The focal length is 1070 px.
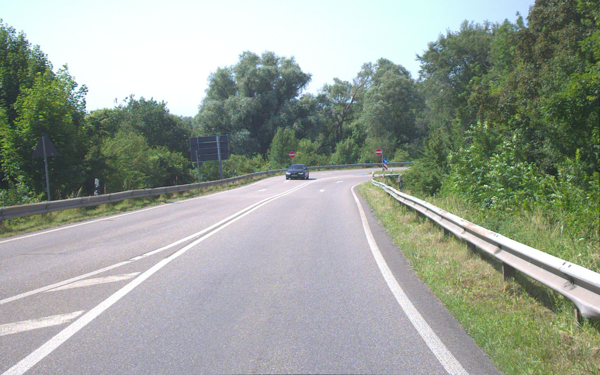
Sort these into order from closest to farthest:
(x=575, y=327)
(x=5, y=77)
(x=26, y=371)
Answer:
(x=26, y=371) → (x=575, y=327) → (x=5, y=77)

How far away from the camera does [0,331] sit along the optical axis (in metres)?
10.2

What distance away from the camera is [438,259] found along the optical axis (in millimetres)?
17070

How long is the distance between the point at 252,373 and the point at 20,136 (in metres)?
40.8

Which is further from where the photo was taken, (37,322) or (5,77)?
(5,77)

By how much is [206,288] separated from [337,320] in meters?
3.43

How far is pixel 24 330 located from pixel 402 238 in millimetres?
13111

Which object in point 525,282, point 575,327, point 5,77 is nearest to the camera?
point 575,327

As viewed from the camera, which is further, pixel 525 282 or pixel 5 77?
pixel 5 77

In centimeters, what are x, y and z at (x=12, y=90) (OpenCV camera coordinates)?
(-1379, -448, 5177)

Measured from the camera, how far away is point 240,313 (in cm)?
1142

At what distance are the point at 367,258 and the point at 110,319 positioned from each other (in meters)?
8.33

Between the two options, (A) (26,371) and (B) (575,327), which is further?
(B) (575,327)

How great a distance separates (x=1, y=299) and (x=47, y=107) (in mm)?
35640

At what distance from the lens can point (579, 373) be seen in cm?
786

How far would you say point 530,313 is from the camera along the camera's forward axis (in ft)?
37.8

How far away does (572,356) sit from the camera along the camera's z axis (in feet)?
27.6

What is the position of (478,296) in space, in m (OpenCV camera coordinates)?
(2.15, 1.34, 12.76)

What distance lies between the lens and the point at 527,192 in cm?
3361

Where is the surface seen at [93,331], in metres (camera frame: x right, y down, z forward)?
(-1.93, 1.39, 10.10)

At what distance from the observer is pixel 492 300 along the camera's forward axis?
41.2ft

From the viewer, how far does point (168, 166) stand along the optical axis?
231ft

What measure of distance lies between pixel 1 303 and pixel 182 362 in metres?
4.40
